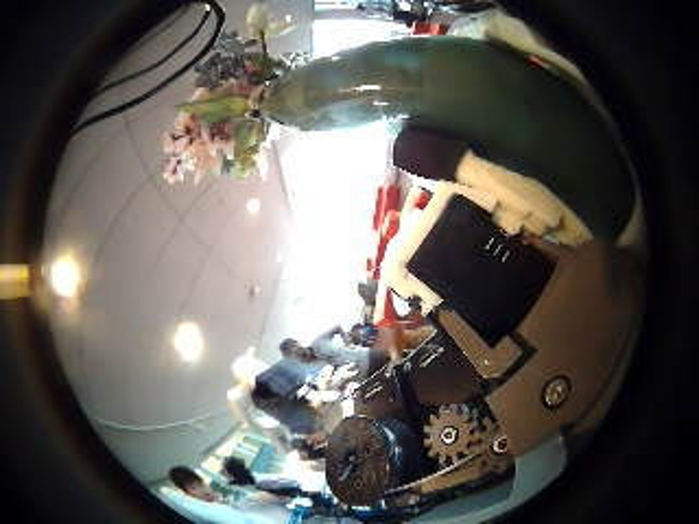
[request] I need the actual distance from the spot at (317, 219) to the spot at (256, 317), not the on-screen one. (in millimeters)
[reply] 3347 mm
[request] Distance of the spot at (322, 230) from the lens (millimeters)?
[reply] 5190 mm
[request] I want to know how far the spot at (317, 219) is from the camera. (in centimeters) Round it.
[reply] 507 cm
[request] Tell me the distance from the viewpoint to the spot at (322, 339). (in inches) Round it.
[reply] 60 in
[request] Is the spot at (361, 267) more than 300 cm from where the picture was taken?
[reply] yep
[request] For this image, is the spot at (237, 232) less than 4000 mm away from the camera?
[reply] yep
